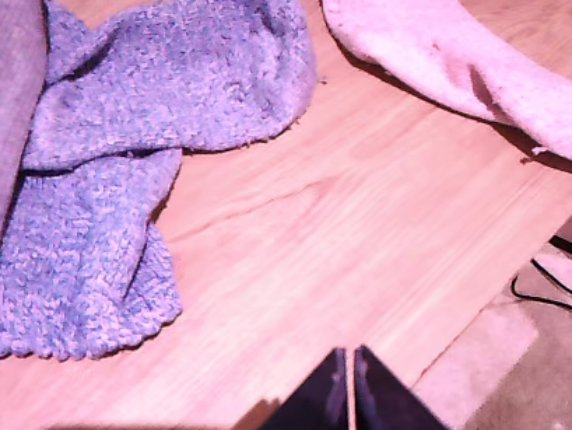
depth check: pixel (70, 2) beyond pixel (326, 191)? Yes or no? yes
What is the depth value of pixel (90, 27) in cm? approximately 35.3 cm
What's the distance to pixel (383, 387) from the camera position in cm? approximately 10.8 cm
